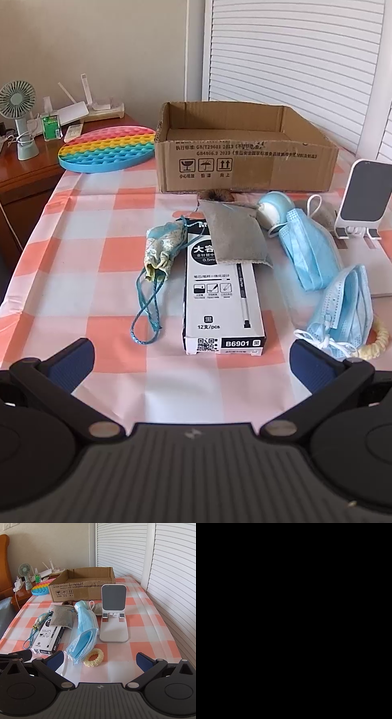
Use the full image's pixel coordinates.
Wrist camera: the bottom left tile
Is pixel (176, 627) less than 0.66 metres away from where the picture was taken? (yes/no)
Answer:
yes
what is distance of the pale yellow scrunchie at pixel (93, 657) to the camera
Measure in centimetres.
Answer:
Depth: 24.1 centimetres.
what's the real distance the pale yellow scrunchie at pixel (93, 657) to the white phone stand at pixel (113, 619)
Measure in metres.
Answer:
Roughly 0.137 metres.
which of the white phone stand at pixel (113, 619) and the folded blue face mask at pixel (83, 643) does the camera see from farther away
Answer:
That's the white phone stand.
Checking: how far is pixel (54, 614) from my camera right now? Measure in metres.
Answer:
Estimated at 0.316 metres.
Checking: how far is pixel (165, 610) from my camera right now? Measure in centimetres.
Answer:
44.4 centimetres or so.
